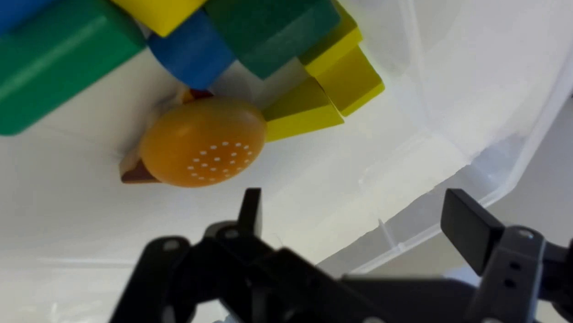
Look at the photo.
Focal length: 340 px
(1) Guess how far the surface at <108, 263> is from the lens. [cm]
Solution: 30.6 cm
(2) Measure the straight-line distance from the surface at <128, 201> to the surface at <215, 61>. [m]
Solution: 0.142 m
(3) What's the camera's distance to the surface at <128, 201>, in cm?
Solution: 24.1 cm
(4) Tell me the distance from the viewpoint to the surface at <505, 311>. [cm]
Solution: 7.3 cm
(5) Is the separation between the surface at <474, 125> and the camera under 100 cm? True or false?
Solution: true
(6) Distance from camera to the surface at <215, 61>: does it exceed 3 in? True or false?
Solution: true
